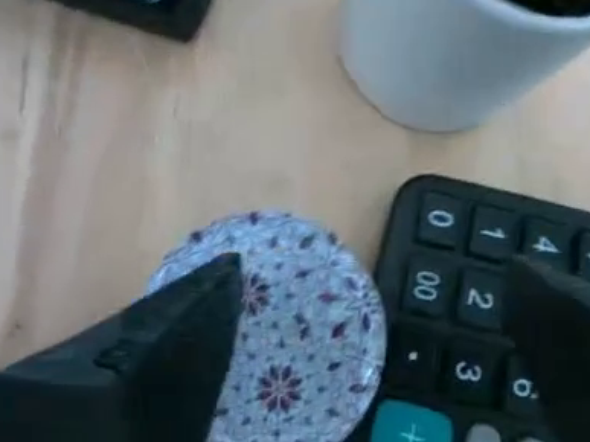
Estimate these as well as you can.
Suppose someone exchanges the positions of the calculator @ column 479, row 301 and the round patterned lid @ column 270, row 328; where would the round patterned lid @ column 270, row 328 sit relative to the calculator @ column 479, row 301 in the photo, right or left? right
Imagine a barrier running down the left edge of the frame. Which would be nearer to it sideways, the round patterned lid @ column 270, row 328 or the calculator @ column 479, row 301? the round patterned lid
